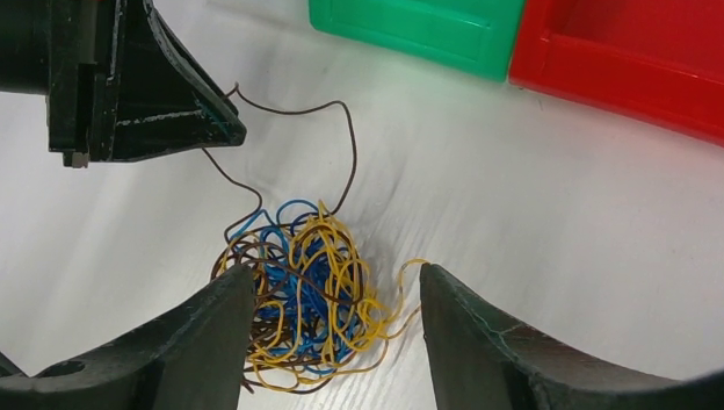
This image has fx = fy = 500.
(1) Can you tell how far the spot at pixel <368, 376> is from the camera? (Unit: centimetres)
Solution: 27.2 cm
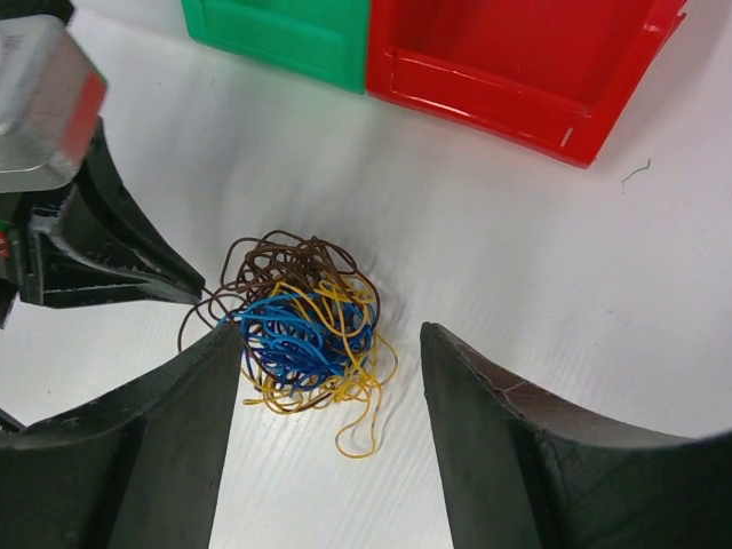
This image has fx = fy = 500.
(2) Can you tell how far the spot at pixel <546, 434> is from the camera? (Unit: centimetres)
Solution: 6.9 cm
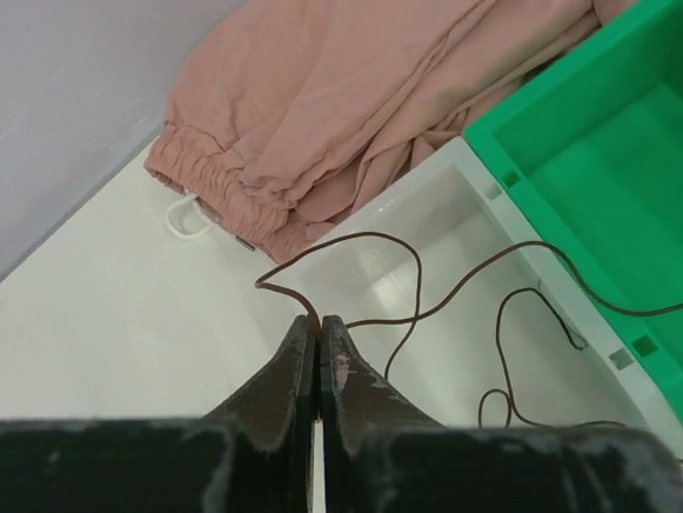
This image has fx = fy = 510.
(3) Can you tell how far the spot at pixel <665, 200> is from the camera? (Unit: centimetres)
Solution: 27.6 cm
